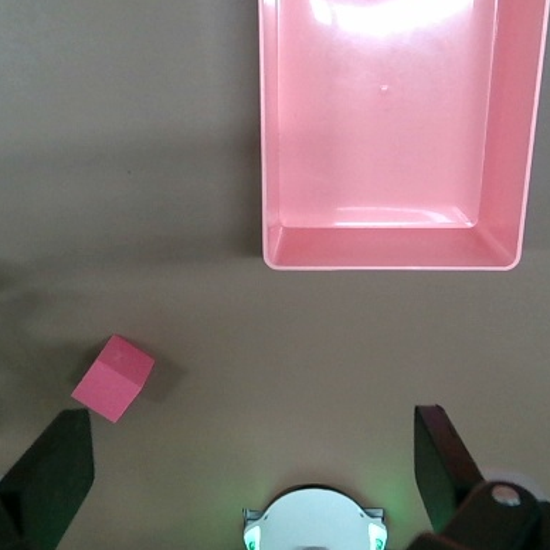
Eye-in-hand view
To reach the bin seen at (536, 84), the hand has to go right.
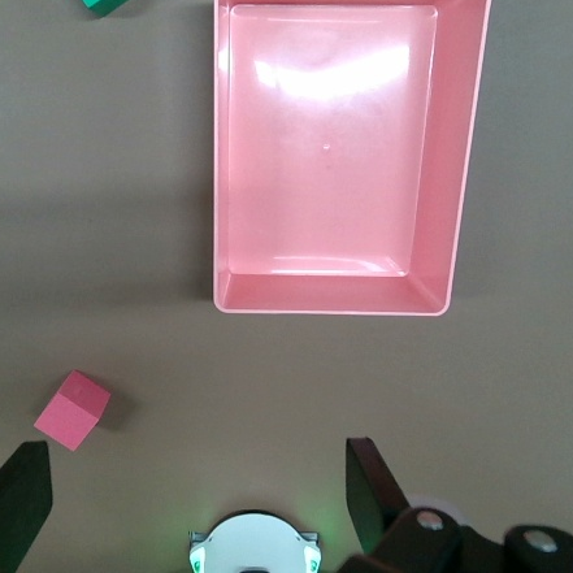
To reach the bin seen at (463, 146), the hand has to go right.
